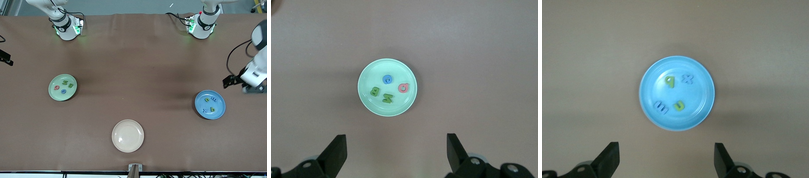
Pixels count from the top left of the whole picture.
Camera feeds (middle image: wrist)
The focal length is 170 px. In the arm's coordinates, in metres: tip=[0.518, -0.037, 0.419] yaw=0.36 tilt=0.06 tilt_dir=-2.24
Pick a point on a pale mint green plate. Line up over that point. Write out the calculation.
Pale mint green plate: at (366, 99)
Where the gripper would land: (409, 74)
Gap right in the image ≈ -0.151 m
Gap up in the image ≈ -0.086 m
Image right, in the arm's axes = (cos(yaw), sin(yaw)) = (cos(0.36), sin(0.36)) = (0.936, 0.352)
Image up, in the arm's axes = (-sin(yaw), cos(yaw)) = (-0.352, 0.936)
Move = gap right × image right + gap up × image up = -0.151 × (0.936, 0.352) + (-0.086) × (-0.352, 0.936) = (-0.111, -0.134) m
New position = tip + move = (0.518, -0.037) + (-0.111, -0.134) = (0.407, -0.171) m
Length of the move = √((-0.111)² + (-0.134)²) = 0.174 m
Already lined up (within 0.02 m)? 0.174 ≥ 0.02, so no
